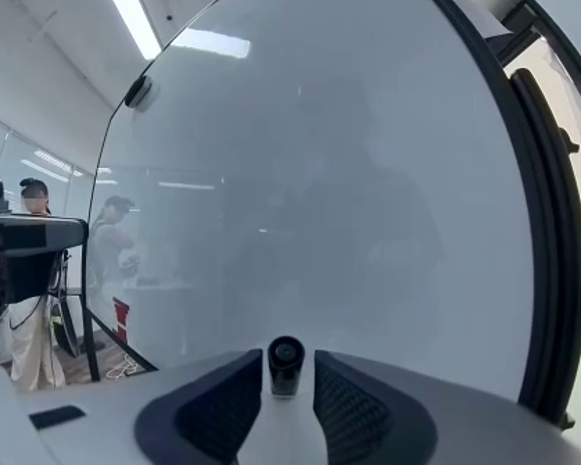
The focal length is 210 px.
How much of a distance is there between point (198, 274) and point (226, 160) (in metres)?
0.15

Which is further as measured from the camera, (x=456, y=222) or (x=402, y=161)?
(x=402, y=161)

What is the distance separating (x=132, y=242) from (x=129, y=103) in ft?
1.60

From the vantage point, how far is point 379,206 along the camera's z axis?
0.492 feet

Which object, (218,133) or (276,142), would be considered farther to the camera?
(218,133)

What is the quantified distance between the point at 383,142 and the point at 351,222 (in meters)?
0.07

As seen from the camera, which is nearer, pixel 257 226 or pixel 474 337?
pixel 474 337

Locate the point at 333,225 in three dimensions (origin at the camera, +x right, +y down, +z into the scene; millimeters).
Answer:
(35, -6, 167)

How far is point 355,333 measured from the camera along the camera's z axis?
145 millimetres

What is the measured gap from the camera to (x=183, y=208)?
280 millimetres

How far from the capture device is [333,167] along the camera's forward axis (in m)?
0.17

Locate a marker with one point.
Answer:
(284, 443)

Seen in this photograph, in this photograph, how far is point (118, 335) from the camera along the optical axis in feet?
1.29

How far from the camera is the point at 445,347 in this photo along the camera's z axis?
11.1 cm

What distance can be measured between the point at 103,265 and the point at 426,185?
2.560 ft

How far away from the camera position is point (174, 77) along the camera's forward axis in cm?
40.3

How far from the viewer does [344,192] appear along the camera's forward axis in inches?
6.51

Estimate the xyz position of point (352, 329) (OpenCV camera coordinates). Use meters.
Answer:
(0.048, 0.074, 0.146)
